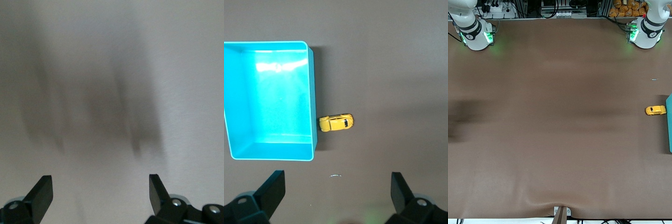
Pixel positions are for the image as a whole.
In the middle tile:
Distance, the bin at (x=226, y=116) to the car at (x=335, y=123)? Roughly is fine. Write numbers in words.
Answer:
Twelve inches
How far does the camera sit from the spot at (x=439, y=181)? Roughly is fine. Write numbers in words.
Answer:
Twenty-four inches
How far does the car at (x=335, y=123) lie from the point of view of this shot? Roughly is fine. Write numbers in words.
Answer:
Twenty-two inches
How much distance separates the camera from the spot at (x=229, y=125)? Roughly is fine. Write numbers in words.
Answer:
Twenty-one inches
